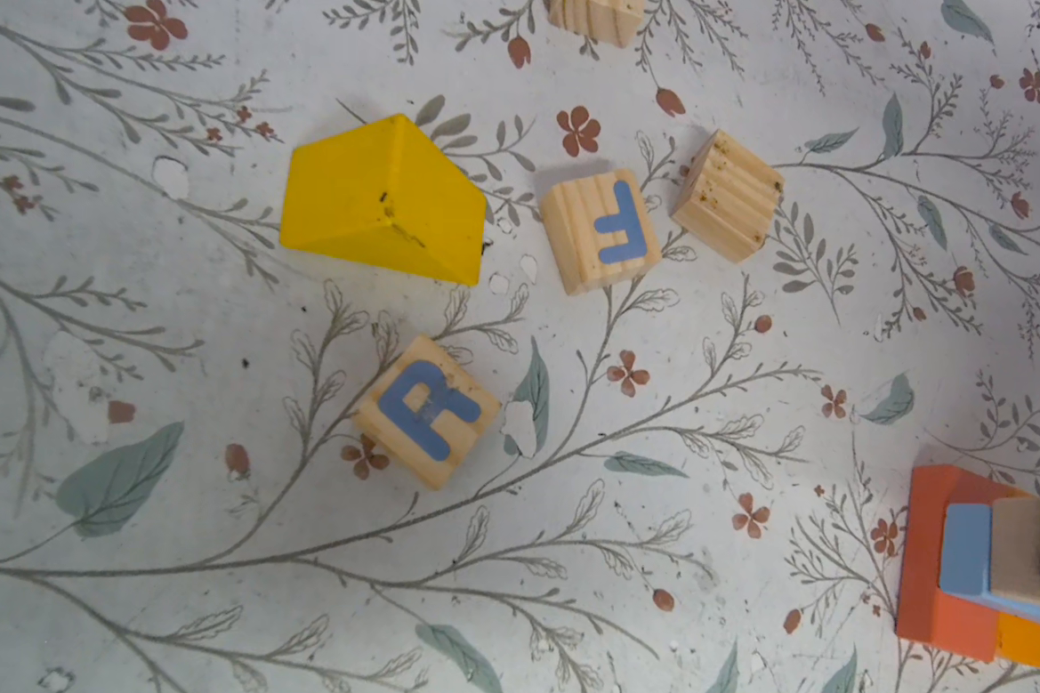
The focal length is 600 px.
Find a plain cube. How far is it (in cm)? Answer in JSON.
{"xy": [729, 197], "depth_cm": 20.4}
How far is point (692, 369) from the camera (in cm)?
20.7
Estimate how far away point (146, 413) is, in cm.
15.7
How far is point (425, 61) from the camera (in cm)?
19.3
